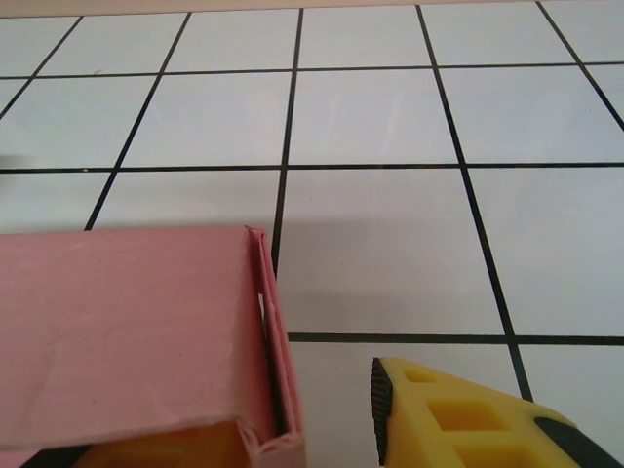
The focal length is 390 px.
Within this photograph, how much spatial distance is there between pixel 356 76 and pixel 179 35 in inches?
6.31

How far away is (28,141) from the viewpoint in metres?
0.244

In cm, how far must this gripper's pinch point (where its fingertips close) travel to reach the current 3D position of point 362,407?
5.9

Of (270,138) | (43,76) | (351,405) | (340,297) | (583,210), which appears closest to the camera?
(351,405)

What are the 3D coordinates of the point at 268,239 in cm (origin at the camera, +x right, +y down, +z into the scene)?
(-2.1, 0.1, 18.9)

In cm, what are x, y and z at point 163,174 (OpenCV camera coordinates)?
(-8.5, -3.7, 22.1)

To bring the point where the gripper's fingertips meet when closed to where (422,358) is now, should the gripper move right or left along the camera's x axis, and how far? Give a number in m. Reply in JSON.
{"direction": "right", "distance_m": 0.042}

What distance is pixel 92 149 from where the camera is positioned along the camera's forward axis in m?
0.237

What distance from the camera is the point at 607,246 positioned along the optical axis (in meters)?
0.178

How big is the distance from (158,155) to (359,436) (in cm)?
18.7

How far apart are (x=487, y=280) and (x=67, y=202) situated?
22.0cm

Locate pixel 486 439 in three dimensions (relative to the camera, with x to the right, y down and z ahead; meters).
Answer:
(0.026, 0.030, 0.057)

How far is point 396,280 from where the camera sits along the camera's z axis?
173mm

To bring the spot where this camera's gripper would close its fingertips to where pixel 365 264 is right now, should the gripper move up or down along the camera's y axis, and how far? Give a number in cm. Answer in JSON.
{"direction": "up", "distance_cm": 2.2}

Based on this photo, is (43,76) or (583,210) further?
(43,76)

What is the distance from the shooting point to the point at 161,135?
0.791ft

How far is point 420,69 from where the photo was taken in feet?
0.886

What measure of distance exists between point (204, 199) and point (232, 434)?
159mm

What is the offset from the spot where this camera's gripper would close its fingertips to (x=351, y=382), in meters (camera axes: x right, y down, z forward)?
(0.013, 0.021, 0.055)

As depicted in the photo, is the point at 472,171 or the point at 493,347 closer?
the point at 493,347

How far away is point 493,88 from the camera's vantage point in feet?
0.831

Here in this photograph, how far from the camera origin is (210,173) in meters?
0.219

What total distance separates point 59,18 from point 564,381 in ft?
1.509

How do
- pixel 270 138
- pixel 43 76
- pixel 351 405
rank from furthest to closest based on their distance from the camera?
pixel 43 76 → pixel 270 138 → pixel 351 405

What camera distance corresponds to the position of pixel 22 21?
0.345 m

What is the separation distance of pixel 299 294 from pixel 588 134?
195 mm

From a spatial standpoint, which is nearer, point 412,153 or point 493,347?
point 493,347
